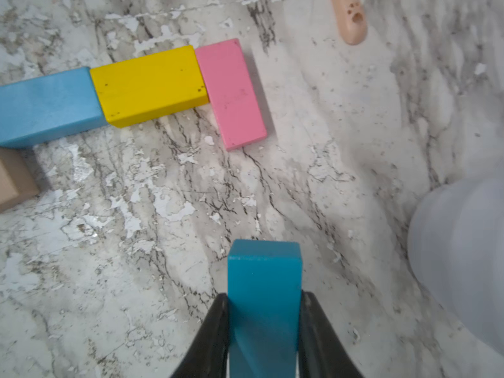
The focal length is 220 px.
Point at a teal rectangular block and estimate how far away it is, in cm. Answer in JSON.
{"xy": [265, 264], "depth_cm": 8.1}
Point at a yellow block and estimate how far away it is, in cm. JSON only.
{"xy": [150, 87], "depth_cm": 12.7}
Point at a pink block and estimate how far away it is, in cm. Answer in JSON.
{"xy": [222, 65], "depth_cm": 13.4}
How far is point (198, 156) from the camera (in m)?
0.147
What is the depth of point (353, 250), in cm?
16.9
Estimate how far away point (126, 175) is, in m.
0.139
